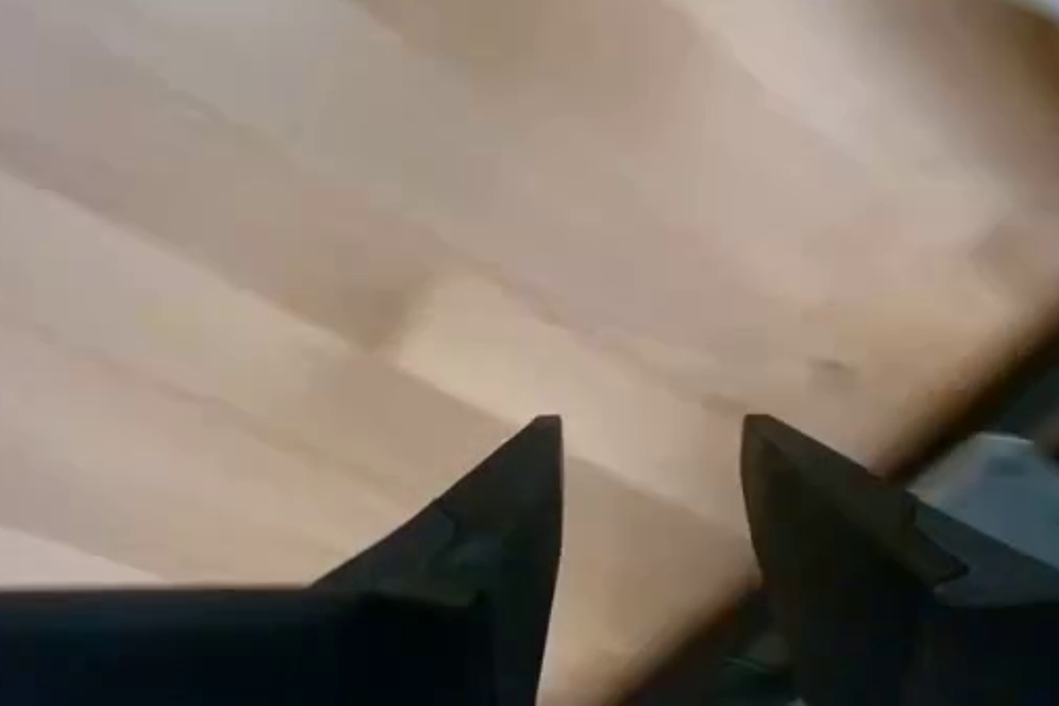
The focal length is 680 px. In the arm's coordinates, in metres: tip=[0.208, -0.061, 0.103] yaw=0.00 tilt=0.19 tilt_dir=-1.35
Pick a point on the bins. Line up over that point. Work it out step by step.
Bins: at (1039, 515)
Spot straight below the gripper: (625, 199)
Gap right in the picture ≈ 0.165 m
Gap up in the picture ≈ -0.128 m
Picture right, in the arm's axes = (cos(yaw), sin(yaw)) = (cos(0.00), sin(0.00)) = (1.000, 0.000)
Picture up, in the arm's axes = (-sin(yaw), cos(yaw)) = (0.000, 1.000)
Move = gap right × picture right + gap up × picture up = 0.165 × (1.000, 0.000) + (-0.128) × (0.000, 1.000) = (0.165, -0.128) m
Target = tip + move = (0.208, -0.061) + (0.165, -0.128) = (0.373, -0.189) m
Distance to move = √(0.165² + (-0.128)²) = 0.209 m
Lined up before moving (within 0.02 m)? 0.209 ≥ 0.02, so no
